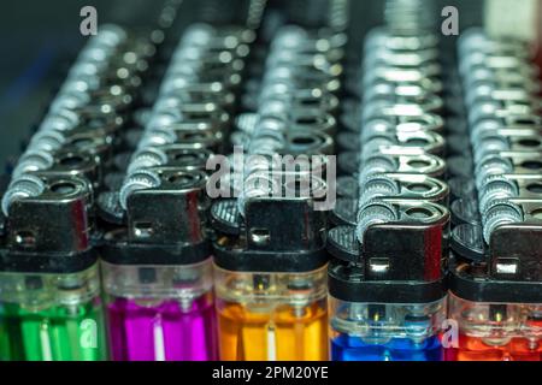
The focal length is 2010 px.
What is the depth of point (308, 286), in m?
0.431
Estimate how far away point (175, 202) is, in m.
0.428
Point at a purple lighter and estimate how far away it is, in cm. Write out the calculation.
Pixel: (159, 271)
Edges: (159, 360), (161, 167)
Span in pixels = √((161 - 159)² + (360 - 167)²) = 193 px
True span ≈ 4.2 cm
Depth = focal length × true span / span in pixels = 2010 × 4.2 / 193 = 43.7 cm
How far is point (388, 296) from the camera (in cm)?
41.8
